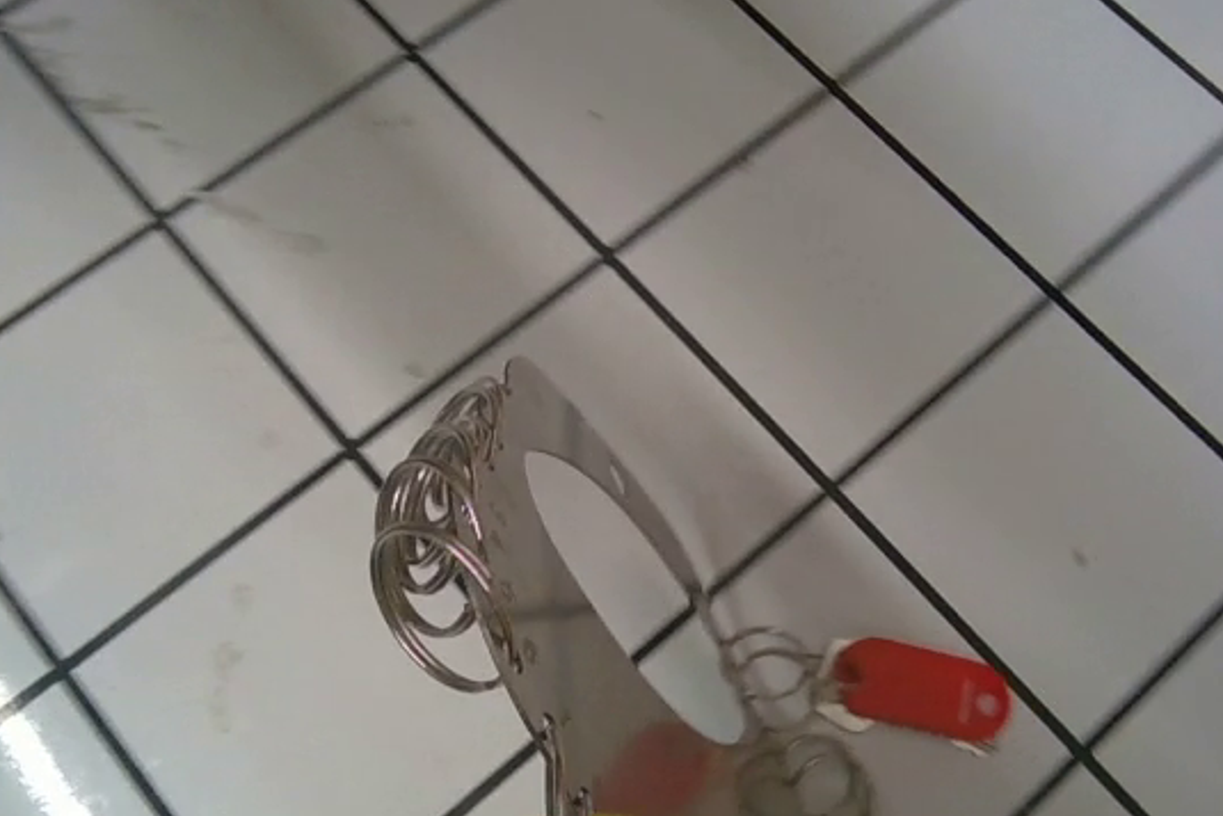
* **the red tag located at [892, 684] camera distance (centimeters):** 24.5
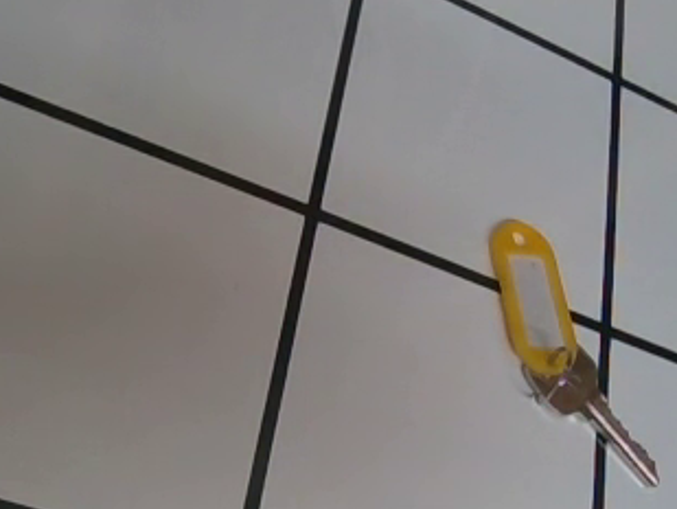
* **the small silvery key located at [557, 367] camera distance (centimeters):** 25.1
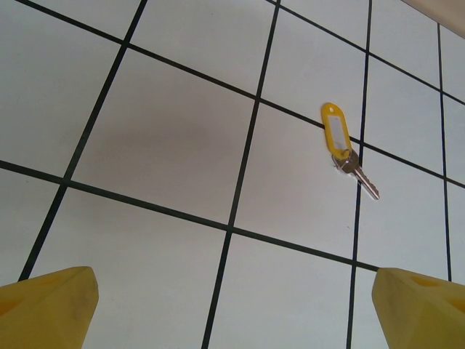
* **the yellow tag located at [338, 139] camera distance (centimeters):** 23.4
